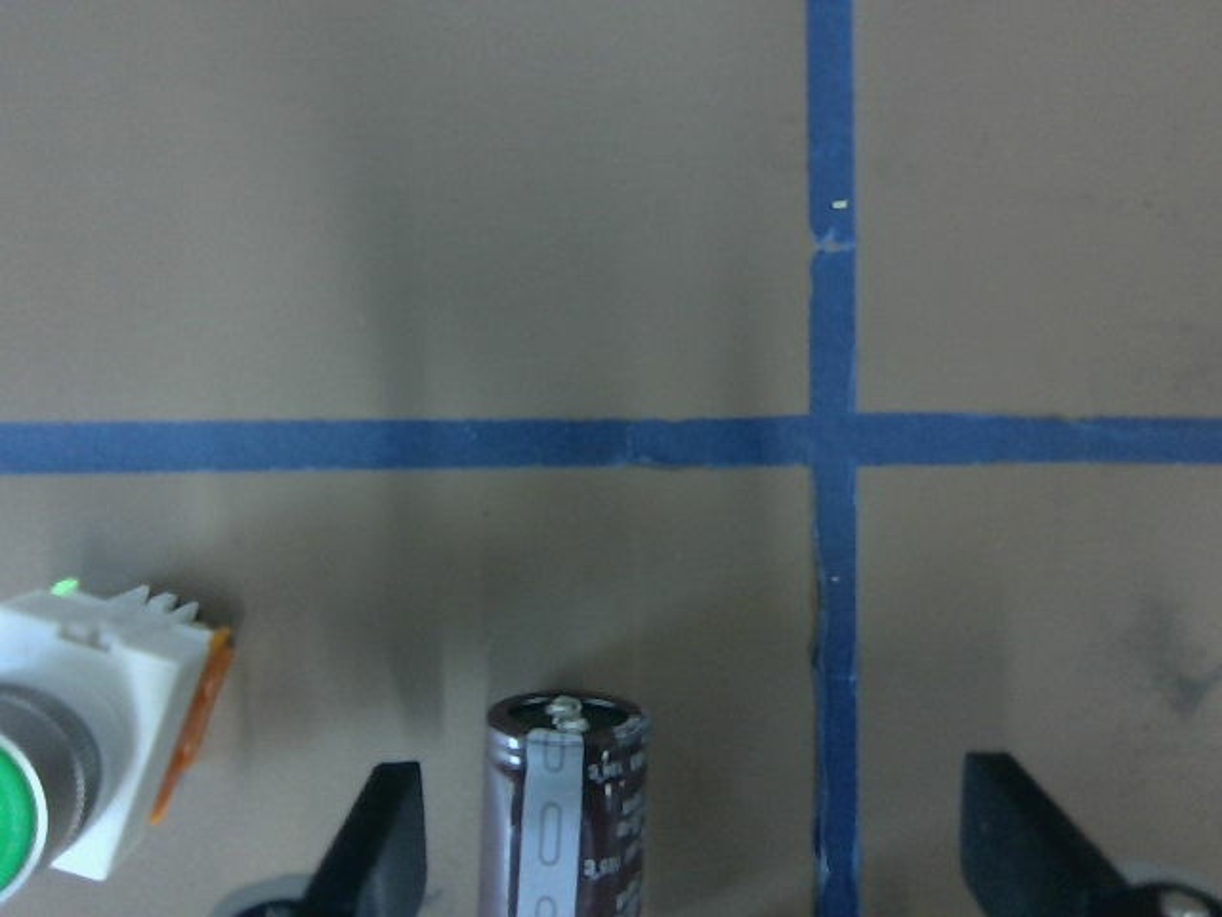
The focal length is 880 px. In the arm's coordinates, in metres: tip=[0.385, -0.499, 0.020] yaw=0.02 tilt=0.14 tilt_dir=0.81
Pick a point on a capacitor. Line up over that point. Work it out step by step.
Capacitor: pixel (566, 801)
Where the gripper would land: (668, 743)
Gap right in the image ~ -0.022 m
Gap up in the image ~ 0.000 m
Image right, in the arm's axes = (cos(yaw), sin(yaw)) = (cos(0.02), sin(0.02)) = (1.000, 0.020)
Image up, in the arm's axes = (-sin(yaw), cos(yaw)) = (-0.020, 1.000)
Move = gap right * image right + gap up * image up = -0.022 * (1.000, 0.020) + 0.000 * (-0.020, 1.000) = (-0.022, 0.000) m
New position = tip + move = (0.385, -0.499) + (-0.022, 0.000) = (0.363, -0.499) m
Length of the move = sqrt((-0.022)**2 + 0.000**2) = 0.022 m
Already lined up (within 0.02 m)? 0.022 >= 0.02, so no
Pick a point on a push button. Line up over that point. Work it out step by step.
Push button: pixel (94, 746)
Where the gripper would land: (668, 743)
Gap right in the image ~ -0.090 m
Gap up in the image ~ 0.018 m
Image right, in the arm's axes = (cos(yaw), sin(yaw)) = (cos(0.02), sin(0.02)) = (1.000, 0.020)
Image up, in the arm's axes = (-sin(yaw), cos(yaw)) = (-0.020, 1.000)
Move = gap right * image right + gap up * image up = -0.090 * (1.000, 0.020) + 0.018 * (-0.020, 1.000) = (-0.090, 0.016) m
New position = tip + move = (0.385, -0.499) + (-0.090, 0.016) = (0.295, -0.483) m
Length of the move = sqrt((-0.090)**2 + 0.016**2) = 0.091 m
Already lined up (within 0.02 m)? 0.091 >= 0.02, so no
